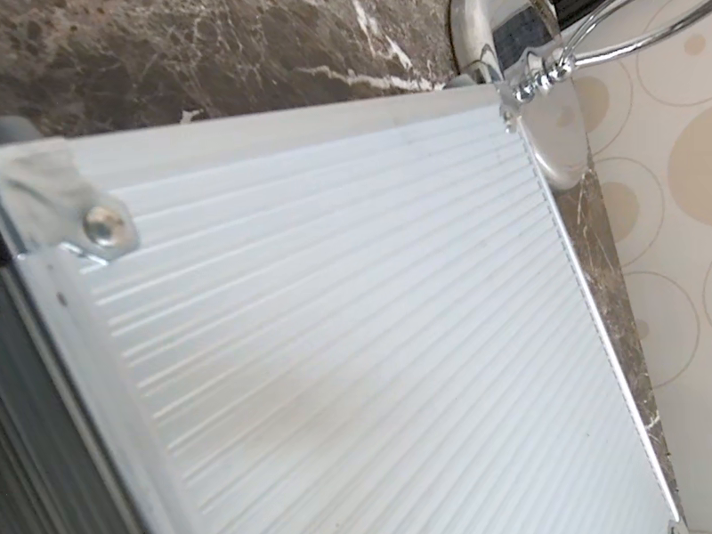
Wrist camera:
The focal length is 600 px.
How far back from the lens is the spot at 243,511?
It's about 9.8 cm away.
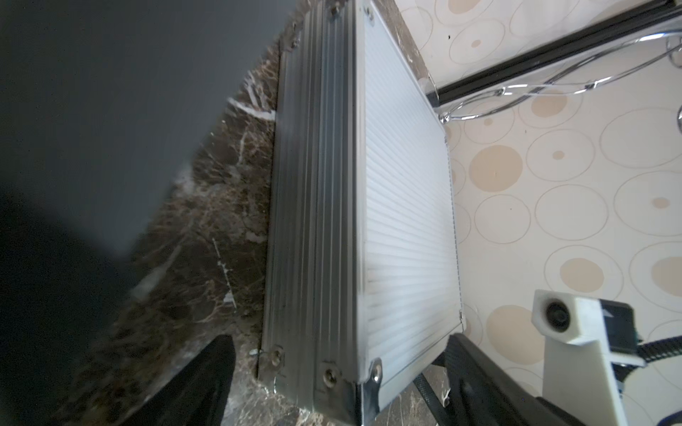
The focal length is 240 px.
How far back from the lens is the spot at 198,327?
It's about 10.5 cm away.
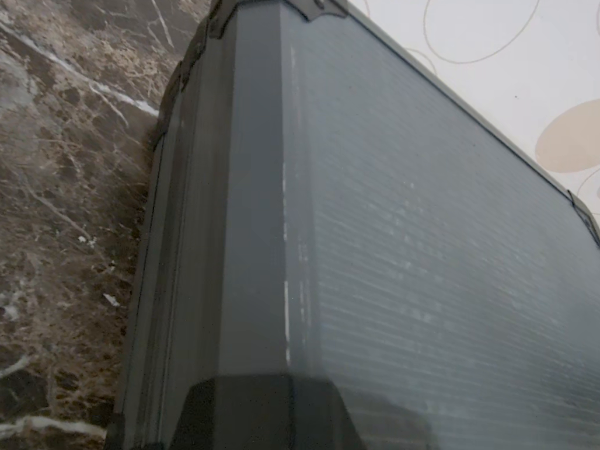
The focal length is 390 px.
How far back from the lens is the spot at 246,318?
It's about 8.1 cm away.
